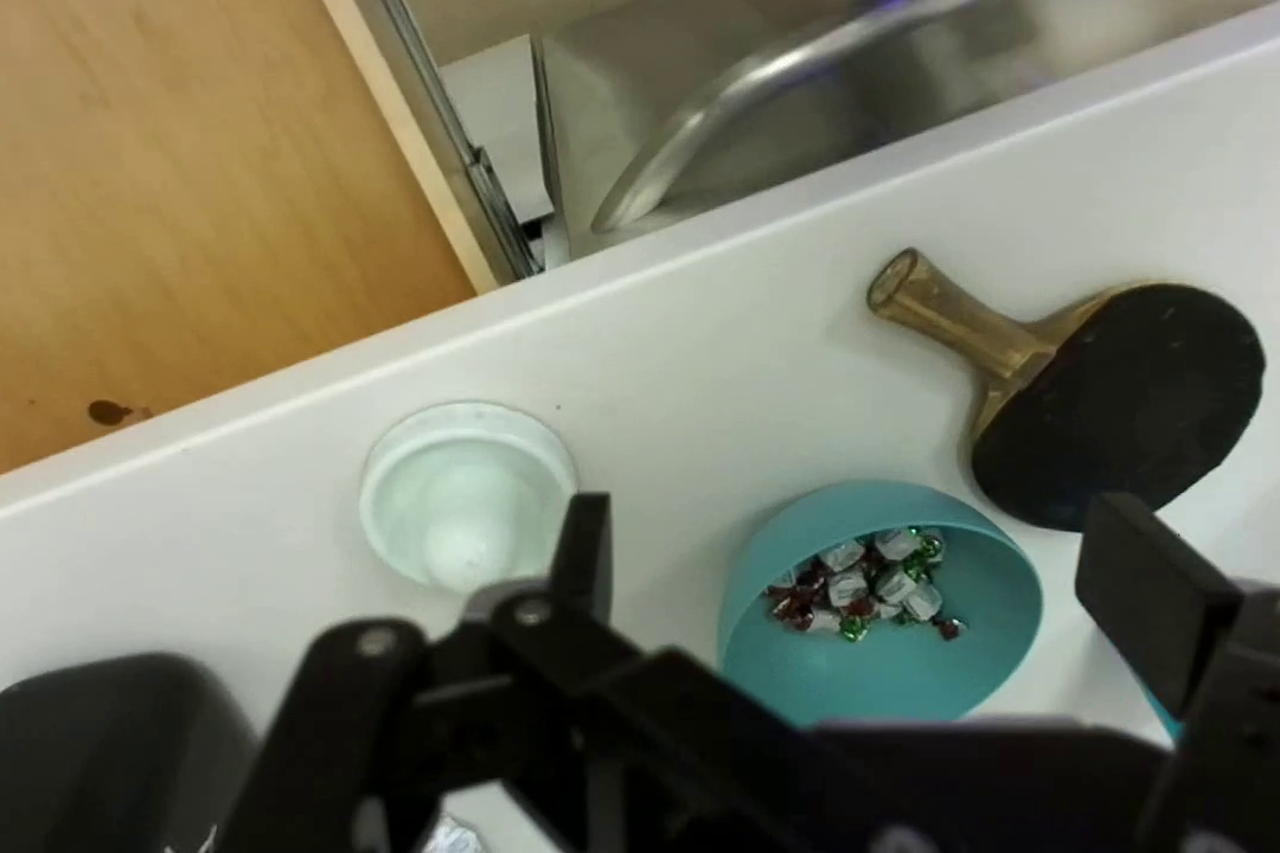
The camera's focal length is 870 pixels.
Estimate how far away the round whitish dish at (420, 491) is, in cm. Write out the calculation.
Actual size ≈ 8.6 cm
Edge pixels: (435, 587), (495, 404)
Size in pixels = √((495 - 435)² + (587 - 404)²) = 193 px
Depth = focal length × actual size / size in pixels = 870 × 8.6 / 193 = 38.8 cm
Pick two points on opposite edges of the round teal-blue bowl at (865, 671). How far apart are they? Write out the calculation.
Actual size ≈ 16.8 cm
Edge pixels: (722, 605), (1042, 595)
Size in pixels = √((1042 - 722)² + (605 - 595)²) = 320 px
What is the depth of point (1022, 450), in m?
0.456
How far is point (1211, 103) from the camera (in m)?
0.370
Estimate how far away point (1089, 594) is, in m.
0.157
